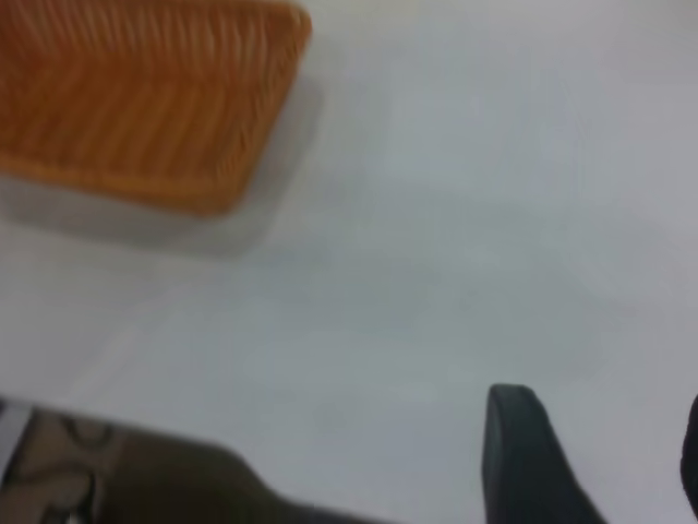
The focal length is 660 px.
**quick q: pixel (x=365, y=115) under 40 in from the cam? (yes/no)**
yes

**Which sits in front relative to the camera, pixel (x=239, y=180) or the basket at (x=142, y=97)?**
It looks like pixel (x=239, y=180) is nearer.

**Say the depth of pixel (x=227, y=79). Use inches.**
Looks like 22.3 in.

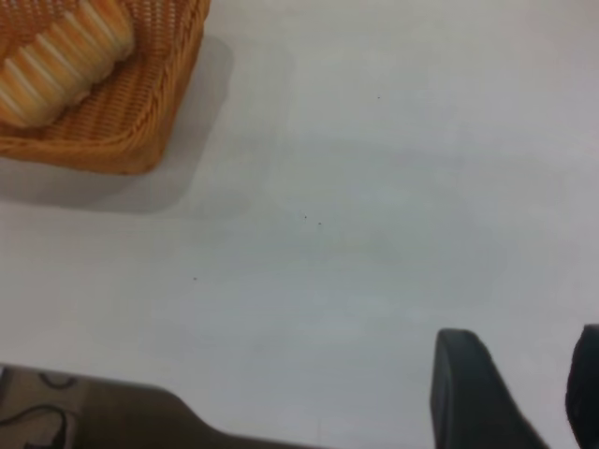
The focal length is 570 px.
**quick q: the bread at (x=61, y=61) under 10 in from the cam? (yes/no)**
no

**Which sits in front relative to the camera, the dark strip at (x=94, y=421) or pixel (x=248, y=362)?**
It looks like pixel (x=248, y=362) is nearer.

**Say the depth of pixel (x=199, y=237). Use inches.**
Looks like 18.1 in.

